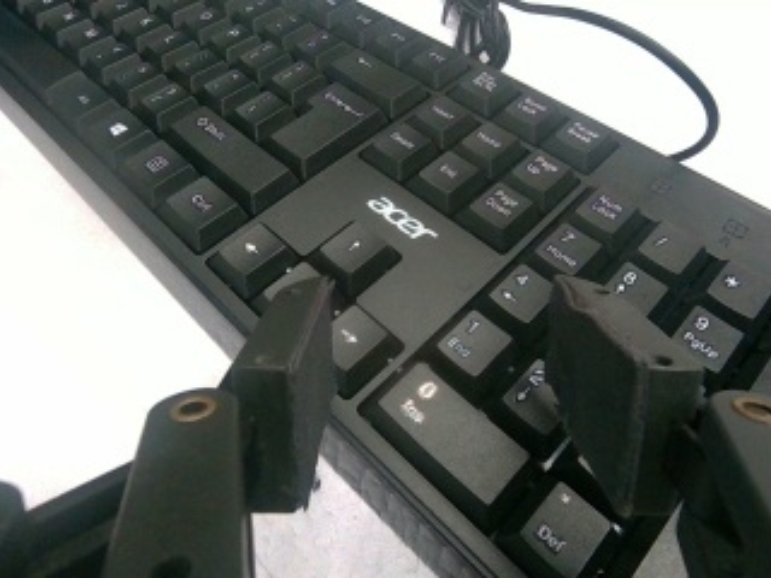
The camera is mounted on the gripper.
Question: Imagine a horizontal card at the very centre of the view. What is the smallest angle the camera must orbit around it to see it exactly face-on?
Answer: 36 deg

